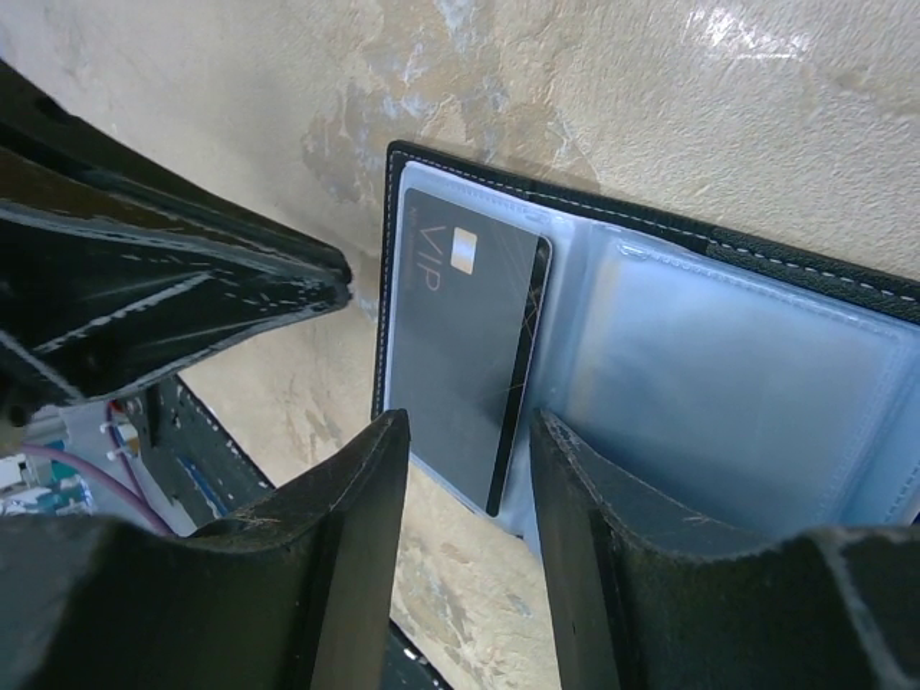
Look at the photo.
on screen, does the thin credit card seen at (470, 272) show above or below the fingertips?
above

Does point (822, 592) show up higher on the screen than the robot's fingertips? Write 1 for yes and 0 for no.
0

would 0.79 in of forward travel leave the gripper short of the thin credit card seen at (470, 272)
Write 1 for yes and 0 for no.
1

